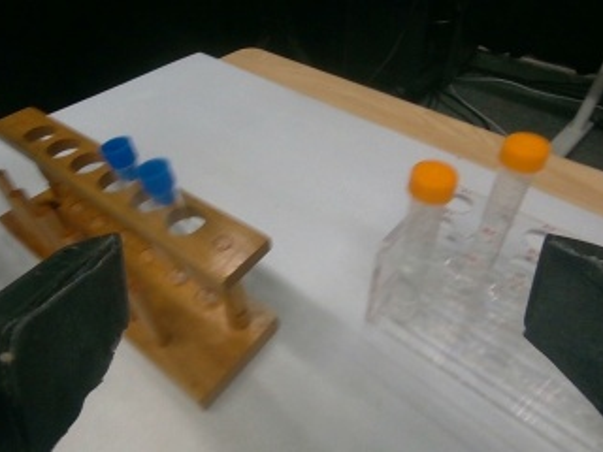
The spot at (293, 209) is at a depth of 0.348 metres.
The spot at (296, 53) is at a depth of 1.568 metres.
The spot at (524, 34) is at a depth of 1.880 metres.
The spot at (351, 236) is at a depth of 0.327 metres.
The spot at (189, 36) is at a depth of 1.172 metres.
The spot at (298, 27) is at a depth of 1.547 metres.
